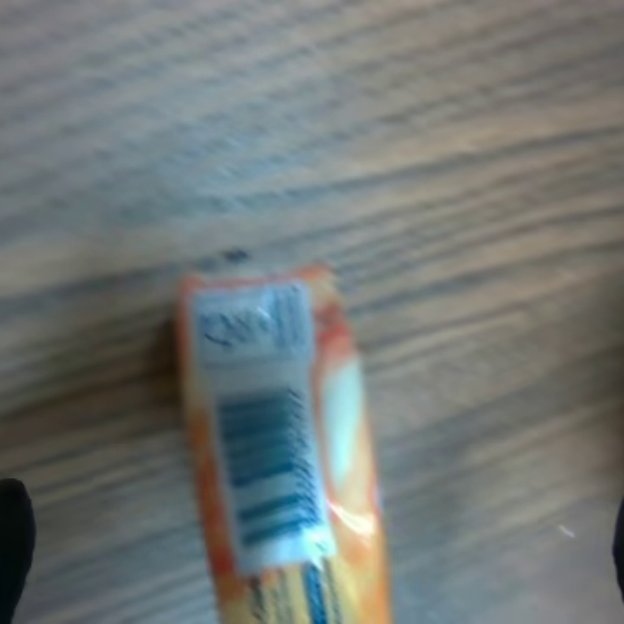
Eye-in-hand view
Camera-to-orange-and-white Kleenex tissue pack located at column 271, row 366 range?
About 3 inches

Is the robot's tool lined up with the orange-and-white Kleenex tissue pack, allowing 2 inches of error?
Yes

